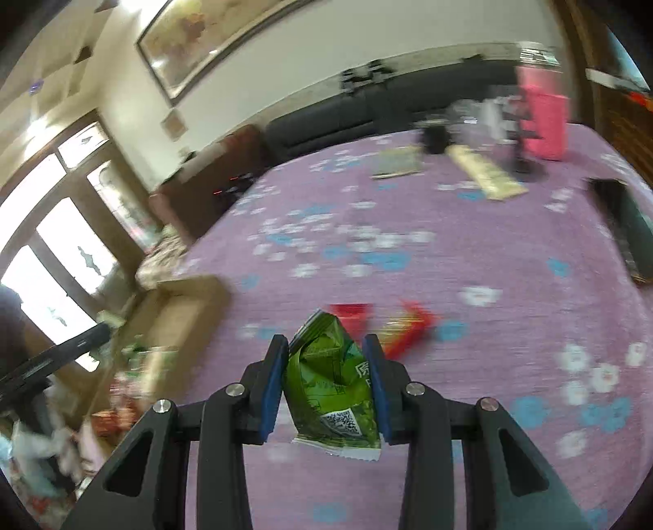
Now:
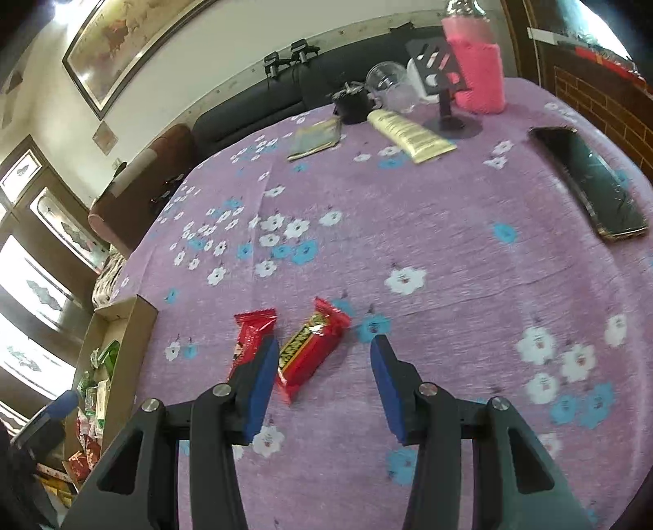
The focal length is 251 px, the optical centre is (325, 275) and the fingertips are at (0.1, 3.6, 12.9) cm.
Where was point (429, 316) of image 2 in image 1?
[494, 326]
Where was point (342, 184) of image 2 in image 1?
[427, 208]
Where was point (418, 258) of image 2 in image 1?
[488, 279]
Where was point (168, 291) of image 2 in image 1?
[246, 277]
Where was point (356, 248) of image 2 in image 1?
[439, 264]
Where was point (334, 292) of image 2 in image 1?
[418, 298]
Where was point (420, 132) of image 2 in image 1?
[495, 172]
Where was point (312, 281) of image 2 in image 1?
[400, 287]
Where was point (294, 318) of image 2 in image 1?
[382, 315]
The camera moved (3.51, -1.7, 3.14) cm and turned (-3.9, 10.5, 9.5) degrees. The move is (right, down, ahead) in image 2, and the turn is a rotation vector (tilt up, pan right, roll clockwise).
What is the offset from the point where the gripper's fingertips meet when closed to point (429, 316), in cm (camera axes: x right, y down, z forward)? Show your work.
Same point in image 1: (494, 326)
Lens distortion: noticeable, but triangulation still works here
With the camera's turn undone = (494, 326) rotated by (3.9, -10.5, -9.5) degrees = (437, 282)
Parallax in y = 282 - 316 = -34 px
Pixels from centre = 282 - 275 = 7 px
Depth = (focal length · move down - pixels from centre · move ahead) / parallax = (251 · (-1.7) - 7 · 3.14) / (-34) = (-426.7 - 21.98) / (-34) = -448.68 / (-34) = 13.2 cm
Right of the camera ≈ 5.9 cm
Down from the camera ≈ 2.3 cm
From the fingertips = (right, down, depth) - fingertips = (5.9, 2.3, 13.2) - (0.1, 3.6, 12.9) = (5.8, -1.3, 0.3) cm
If I closed now, would that point be between the fingertips? no
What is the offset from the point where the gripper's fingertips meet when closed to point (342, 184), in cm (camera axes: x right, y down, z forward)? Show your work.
Same point in image 1: (427, 208)
Lens distortion: too large to triangulate
Depth by eye ≈ 25.2 cm
Right of the camera ≈ 1.8 cm
Down from the camera ≈ -9.7 cm
From the fingertips = (right, down, depth) - fingertips = (1.8, -9.7, 25.2) - (0.1, 3.6, 12.9) = (1.7, -13.3, 12.3) cm
If I closed now, would that point be between the fingertips? no
